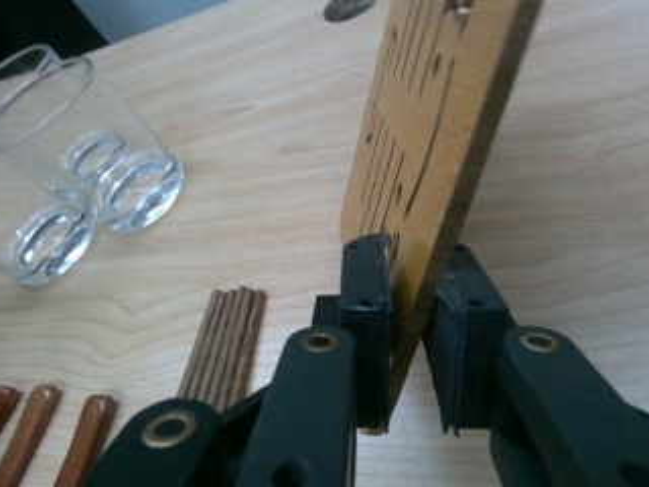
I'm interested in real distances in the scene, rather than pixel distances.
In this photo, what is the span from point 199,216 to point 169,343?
8.2 centimetres

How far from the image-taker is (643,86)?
0.189 meters

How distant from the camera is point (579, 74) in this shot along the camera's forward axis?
8.25 inches

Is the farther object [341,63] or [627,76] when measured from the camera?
[341,63]

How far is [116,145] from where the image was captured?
25.9cm

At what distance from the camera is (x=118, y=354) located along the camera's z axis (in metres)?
0.241

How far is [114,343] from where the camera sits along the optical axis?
24.7 centimetres

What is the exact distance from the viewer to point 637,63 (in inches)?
7.77

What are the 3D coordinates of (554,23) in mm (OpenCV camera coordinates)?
(130, -125, 237)

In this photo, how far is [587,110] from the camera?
195 mm

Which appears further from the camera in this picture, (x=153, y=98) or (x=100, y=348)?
(x=153, y=98)

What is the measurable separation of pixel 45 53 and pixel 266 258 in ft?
0.697

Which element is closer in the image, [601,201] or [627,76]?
[601,201]

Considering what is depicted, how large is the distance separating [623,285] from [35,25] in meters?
1.718

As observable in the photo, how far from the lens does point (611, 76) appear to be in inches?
7.89

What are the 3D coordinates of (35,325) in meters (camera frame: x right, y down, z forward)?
(-0.177, 0.051, 0.287)

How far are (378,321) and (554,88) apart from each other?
0.196 metres

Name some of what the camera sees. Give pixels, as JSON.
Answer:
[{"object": "coaster", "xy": [433, 112]}]
